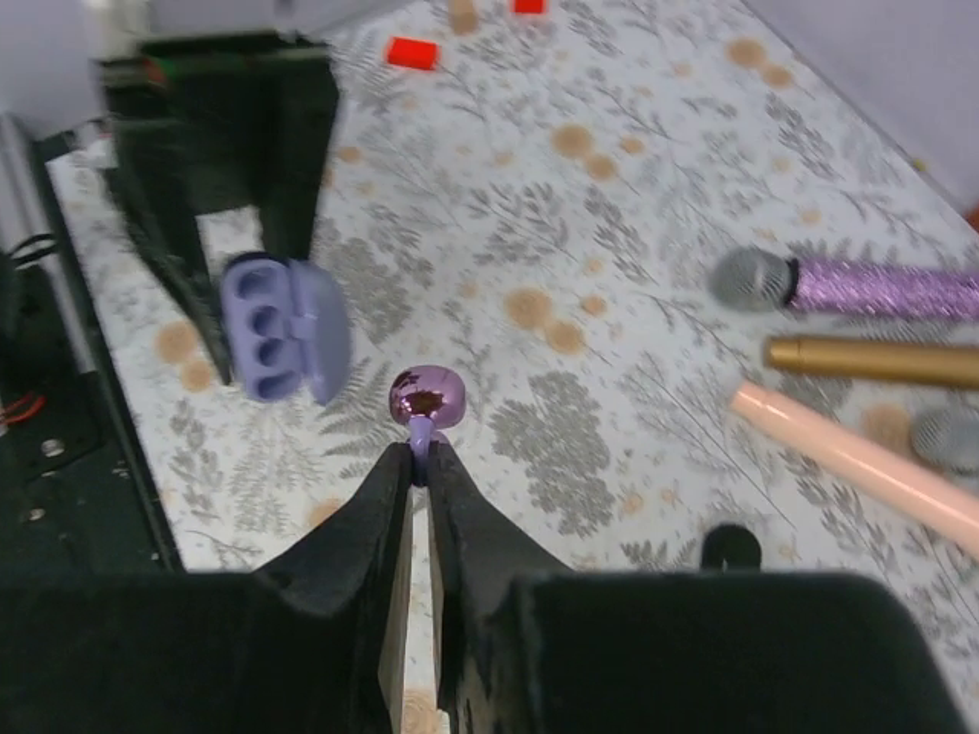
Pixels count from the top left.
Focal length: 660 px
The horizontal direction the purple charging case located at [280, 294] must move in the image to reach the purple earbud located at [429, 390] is right.
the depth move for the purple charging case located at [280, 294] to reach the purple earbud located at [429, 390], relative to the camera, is closer
